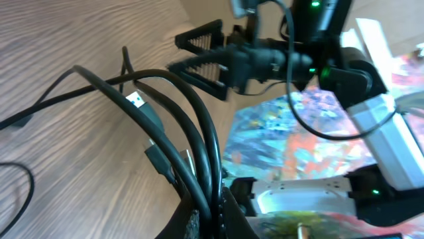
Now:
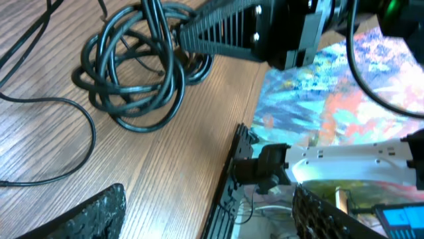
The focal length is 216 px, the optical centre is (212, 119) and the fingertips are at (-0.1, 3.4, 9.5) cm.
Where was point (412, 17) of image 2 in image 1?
[333, 78]
